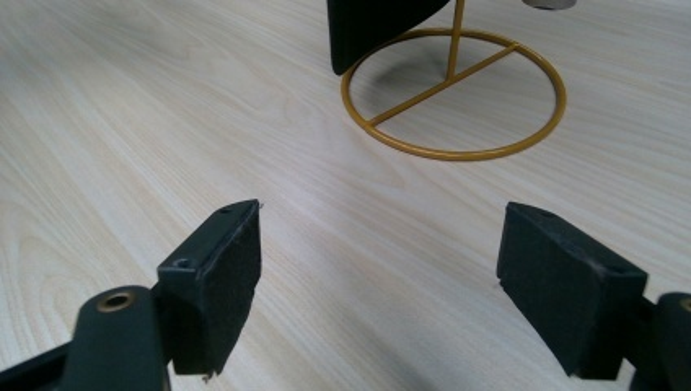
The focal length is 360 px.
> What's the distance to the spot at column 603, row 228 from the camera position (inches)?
7.2
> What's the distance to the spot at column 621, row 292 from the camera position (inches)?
2.5
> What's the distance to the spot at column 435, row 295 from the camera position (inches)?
6.6
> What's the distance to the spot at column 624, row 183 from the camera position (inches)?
7.9
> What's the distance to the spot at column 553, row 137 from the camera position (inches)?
8.9
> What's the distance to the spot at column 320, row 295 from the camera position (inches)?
6.8
